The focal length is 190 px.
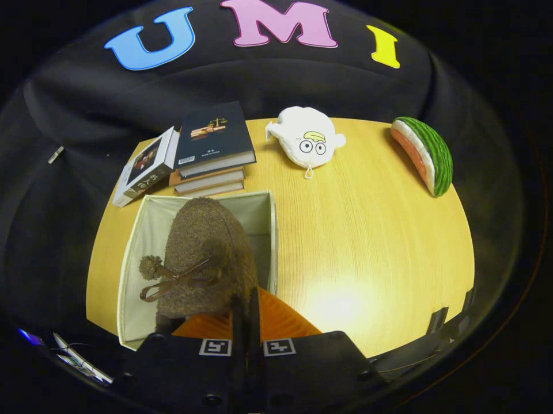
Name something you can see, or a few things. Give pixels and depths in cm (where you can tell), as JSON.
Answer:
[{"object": "boxed book", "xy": [146, 167], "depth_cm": 38.5}, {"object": "watermelon-slice plush", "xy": [425, 152]}, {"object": "brown ribbon bow", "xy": [177, 280], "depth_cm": 11.2}, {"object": "fuzzy brown shoe", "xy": [206, 253], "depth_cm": 12.9}, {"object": "open storage box", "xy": [146, 230], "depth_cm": 22.8}, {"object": "white plush toy", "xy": [307, 141], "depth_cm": 40.2}]

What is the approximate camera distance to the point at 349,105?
645 mm

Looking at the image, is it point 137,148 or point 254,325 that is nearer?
point 254,325

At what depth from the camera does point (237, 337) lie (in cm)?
7.0

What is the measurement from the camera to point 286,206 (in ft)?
1.38

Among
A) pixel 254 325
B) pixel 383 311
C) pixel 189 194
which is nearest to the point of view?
pixel 254 325

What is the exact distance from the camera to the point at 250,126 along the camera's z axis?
59.6 centimetres

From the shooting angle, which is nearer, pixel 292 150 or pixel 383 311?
pixel 383 311

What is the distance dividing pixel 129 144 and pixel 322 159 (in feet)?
2.56

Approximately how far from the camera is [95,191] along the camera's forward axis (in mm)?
608

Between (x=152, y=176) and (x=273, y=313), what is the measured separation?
434mm

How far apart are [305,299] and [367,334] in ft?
0.55

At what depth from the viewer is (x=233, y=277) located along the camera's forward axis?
121 millimetres

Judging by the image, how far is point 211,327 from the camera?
0.257 feet

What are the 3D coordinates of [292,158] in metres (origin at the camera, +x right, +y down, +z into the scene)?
(0.040, -0.131, 0.433)

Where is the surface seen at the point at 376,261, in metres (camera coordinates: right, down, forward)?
(0.212, 0.126, 0.340)

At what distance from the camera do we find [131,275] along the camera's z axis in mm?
180

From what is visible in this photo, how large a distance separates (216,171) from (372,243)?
1.222ft
